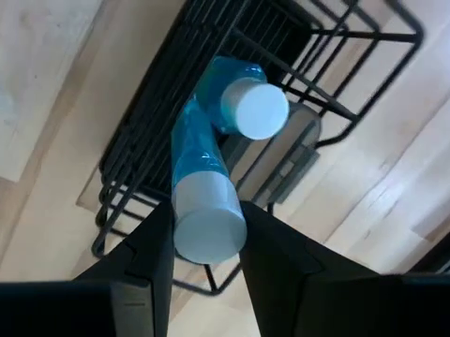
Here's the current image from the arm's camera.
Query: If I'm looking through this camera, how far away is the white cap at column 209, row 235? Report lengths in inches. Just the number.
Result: 3.5
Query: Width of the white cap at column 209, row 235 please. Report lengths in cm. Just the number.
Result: 1.9
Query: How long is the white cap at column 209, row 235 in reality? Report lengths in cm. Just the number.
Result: 3.0
